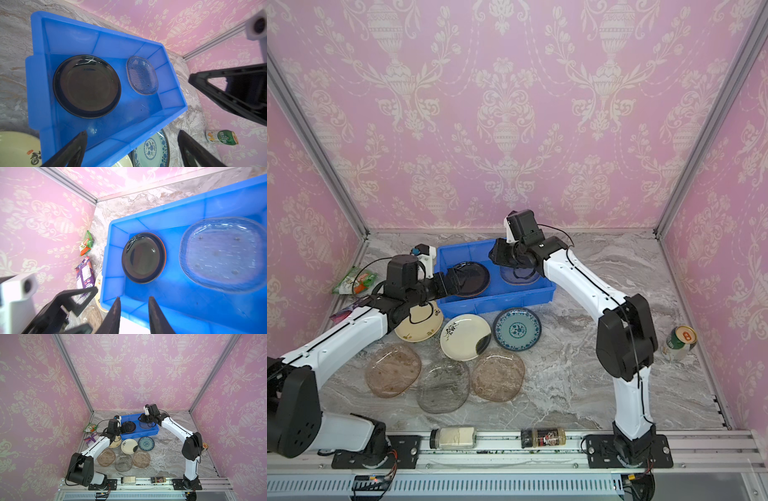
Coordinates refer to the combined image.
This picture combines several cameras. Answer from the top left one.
Q1. How much does the wrist need to advance for the fingertips to be even with the black plate at column 87, row 86?
A1. 13.4 centimeters

Q2. Is the fingertip distance to the plastic bin at column 33, row 86 shorter than 8.3 centimeters? Answer yes or no.
A2. No

Q3. left shift needed to align gripper with the black plate at column 87, row 86? Answer yes or no.
A3. Yes

